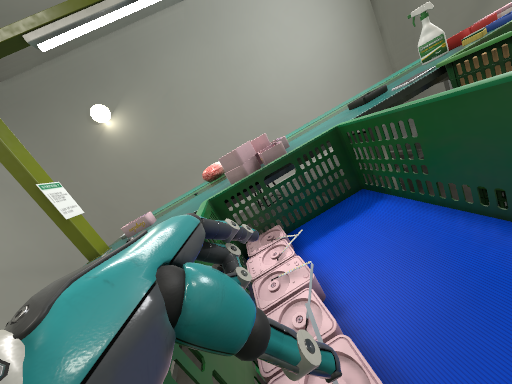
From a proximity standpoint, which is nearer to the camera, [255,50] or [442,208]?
[442,208]

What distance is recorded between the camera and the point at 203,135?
2.696 m

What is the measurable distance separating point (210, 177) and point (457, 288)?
1.122 metres

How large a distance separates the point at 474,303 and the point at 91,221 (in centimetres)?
341.1

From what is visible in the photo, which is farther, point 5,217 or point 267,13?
point 267,13

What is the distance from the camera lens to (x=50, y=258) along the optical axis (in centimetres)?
206.8

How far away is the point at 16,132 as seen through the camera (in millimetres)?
2251

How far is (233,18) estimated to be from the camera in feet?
8.413

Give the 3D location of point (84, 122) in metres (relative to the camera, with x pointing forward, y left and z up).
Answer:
(2.378, 2.155, 0.873)

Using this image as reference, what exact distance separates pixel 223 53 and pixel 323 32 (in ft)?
5.128

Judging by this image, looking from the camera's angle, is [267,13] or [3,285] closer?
[3,285]

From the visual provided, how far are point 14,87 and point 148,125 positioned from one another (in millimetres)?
1434

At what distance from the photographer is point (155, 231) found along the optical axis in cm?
6.7

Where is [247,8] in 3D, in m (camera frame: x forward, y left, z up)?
(2.583, 0.116, 2.505)

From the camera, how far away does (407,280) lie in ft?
0.953

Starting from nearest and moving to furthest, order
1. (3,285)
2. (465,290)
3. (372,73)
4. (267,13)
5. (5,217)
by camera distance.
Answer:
(465,290)
(3,285)
(5,217)
(267,13)
(372,73)

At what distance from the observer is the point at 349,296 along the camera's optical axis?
0.314 metres

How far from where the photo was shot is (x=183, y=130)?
8.635 feet

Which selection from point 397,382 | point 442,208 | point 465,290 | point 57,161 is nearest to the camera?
point 397,382

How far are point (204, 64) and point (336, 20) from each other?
212.2 centimetres

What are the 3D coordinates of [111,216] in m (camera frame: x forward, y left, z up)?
(2.596, 1.982, -0.336)

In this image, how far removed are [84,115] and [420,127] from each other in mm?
3283

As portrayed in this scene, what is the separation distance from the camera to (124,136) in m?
2.492
